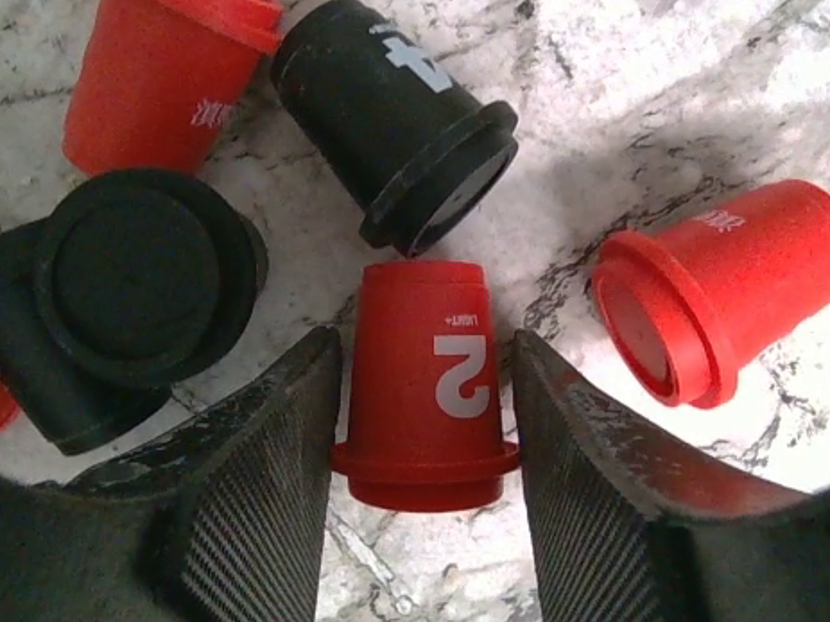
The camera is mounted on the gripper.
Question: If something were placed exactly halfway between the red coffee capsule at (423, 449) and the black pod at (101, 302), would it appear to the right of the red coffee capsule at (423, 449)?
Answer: No

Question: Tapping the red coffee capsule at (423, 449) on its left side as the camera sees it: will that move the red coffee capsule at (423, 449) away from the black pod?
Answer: Yes

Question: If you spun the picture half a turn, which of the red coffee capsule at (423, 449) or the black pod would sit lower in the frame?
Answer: The black pod

